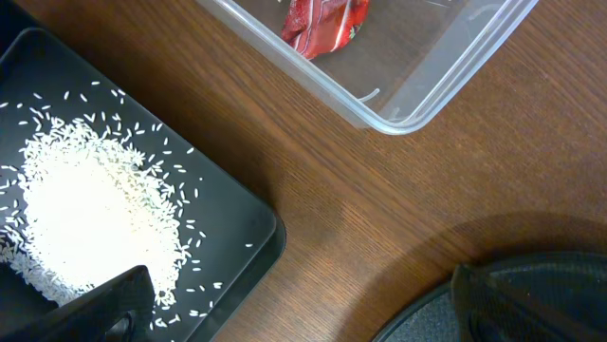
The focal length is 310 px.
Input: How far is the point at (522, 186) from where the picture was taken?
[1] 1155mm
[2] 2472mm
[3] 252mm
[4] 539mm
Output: [3]
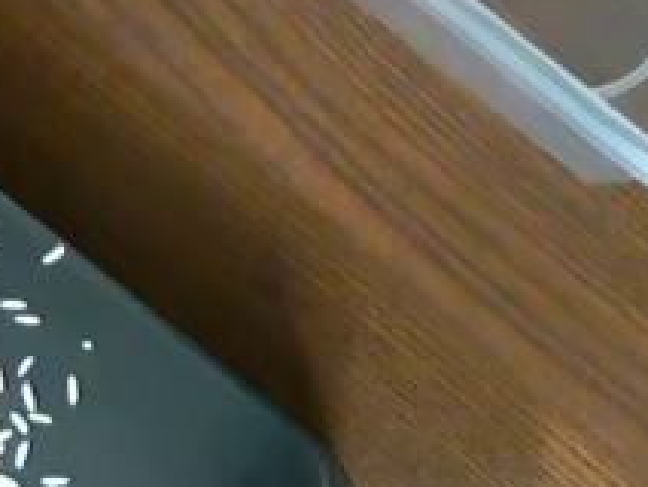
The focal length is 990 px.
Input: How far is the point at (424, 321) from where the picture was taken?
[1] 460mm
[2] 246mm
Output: [2]
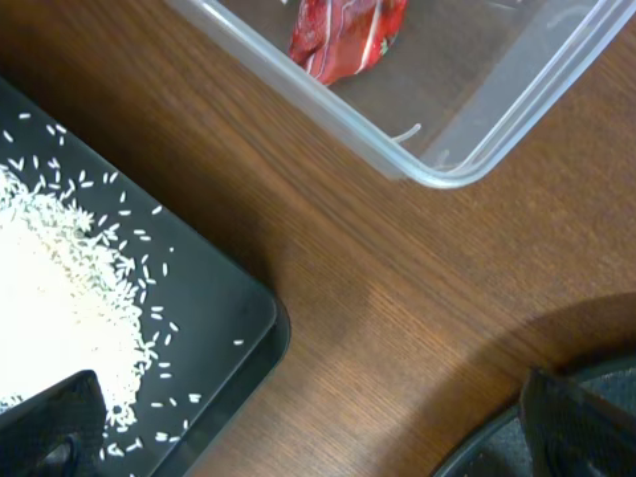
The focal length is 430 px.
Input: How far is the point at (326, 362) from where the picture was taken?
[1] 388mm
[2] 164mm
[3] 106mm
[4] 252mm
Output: [4]
